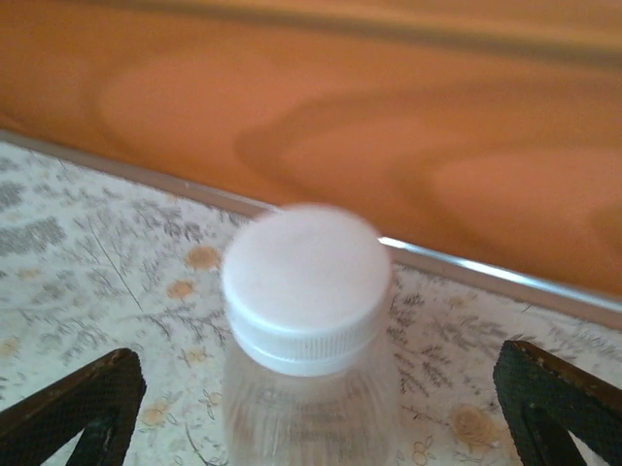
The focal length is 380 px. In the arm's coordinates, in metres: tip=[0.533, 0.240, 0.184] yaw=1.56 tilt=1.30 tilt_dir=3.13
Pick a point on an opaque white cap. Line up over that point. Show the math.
Opaque white cap: at (306, 282)
Where the gripper would land: (320, 363)
Error right in the image: about -0.003 m
Error up in the image: about 0.003 m
Image right, in the arm's axes = (cos(yaw), sin(yaw)) = (cos(1.56), sin(1.56)) = (0.011, 1.000)
Image up, in the arm's axes = (-sin(yaw), cos(yaw)) = (-1.000, 0.011)
Move = error right * image right + error up * image up = -0.003 * (0.011, 1.000) + 0.003 * (-1.000, 0.011) = (-0.003, -0.003) m
Target = tip + move = (0.533, 0.240) + (-0.003, -0.003) = (0.530, 0.237) m
Length of the move = sqrt((-0.003)^2 + (-0.003)^2) = 0.004 m
Lined up before the move (within 0.02 m)? 0.004 < 0.02, so yes
